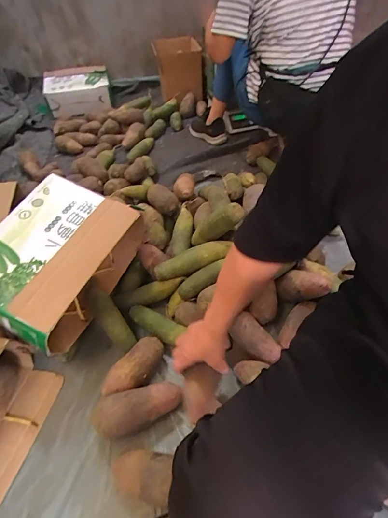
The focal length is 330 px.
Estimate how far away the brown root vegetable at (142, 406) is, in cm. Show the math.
Edges: (91, 422), (182, 399)
Physical span: about 18.1 cm
Span in pixels = sqrt((182 - 91)^2 + (422 - 399)^2) = 94 px
Depth = focal length * physical span / span in pixels = 330 * 18.1 / 94 = 63.5 cm
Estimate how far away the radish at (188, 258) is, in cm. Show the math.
Edges: (155, 278), (230, 241)
Physical span: about 20.6 cm
Span in pixels = sqrt((230 - 155)^2 + (278 - 241)^2) = 84 px
Depth = focal length * physical span / span in pixels = 330 * 20.6 / 84 = 80.9 cm
